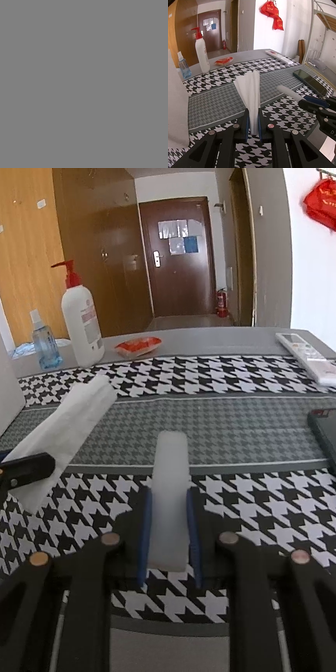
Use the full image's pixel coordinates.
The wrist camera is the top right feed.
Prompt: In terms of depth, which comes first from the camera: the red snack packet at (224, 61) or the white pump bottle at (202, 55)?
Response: the white pump bottle

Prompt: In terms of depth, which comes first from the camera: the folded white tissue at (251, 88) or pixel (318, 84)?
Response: the folded white tissue at (251, 88)

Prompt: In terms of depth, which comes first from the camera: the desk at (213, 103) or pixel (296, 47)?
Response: the desk at (213, 103)

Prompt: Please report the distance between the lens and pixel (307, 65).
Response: 110.0 centimetres

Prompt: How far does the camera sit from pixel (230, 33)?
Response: 217.2 centimetres

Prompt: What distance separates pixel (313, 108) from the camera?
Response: 9.8 centimetres

